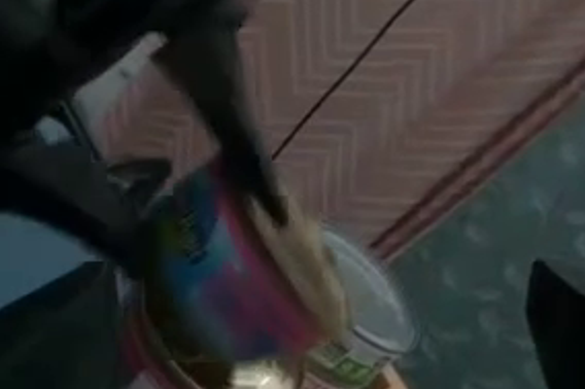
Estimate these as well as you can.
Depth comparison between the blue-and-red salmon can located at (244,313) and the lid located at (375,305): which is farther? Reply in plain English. Between the blue-and-red salmon can located at (244,313) and the lid located at (375,305), the more distant from the lens is the lid.
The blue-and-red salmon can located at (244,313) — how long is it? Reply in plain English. Taking its longest dimension, the blue-and-red salmon can located at (244,313) measures about 69 mm.
